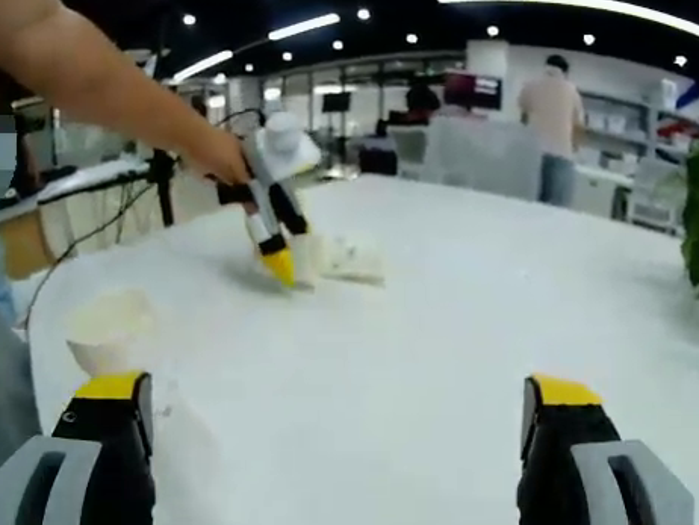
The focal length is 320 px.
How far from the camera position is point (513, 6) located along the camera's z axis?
297.7 cm

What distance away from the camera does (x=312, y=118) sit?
17.970ft

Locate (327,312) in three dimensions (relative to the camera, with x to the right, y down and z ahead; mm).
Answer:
(-25, 59, 375)

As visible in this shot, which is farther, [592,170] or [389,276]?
[592,170]

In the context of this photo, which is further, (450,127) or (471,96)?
(471,96)

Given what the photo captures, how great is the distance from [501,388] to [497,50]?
18.061ft

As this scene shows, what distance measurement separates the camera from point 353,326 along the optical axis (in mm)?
351

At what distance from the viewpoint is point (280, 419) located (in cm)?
22.8

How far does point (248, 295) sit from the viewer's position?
402 millimetres

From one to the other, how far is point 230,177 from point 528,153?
3.264 ft

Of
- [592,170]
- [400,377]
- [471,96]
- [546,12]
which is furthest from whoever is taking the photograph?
[546,12]

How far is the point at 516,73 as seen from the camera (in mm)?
3876

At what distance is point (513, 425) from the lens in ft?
0.70

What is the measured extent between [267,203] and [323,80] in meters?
5.84

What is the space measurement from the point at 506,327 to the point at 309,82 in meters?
6.00

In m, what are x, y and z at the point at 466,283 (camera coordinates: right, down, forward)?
(0.168, 0.032, 0.438)

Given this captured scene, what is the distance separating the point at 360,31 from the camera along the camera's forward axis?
4.68m

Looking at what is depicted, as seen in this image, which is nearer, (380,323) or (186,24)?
(380,323)

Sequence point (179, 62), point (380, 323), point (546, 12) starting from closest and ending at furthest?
point (380, 323)
point (546, 12)
point (179, 62)

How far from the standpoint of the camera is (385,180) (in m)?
1.17

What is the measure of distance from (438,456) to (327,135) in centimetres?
593.7

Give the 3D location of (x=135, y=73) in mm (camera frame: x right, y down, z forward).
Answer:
(-211, -183, 223)

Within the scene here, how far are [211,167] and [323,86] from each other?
19.135 feet
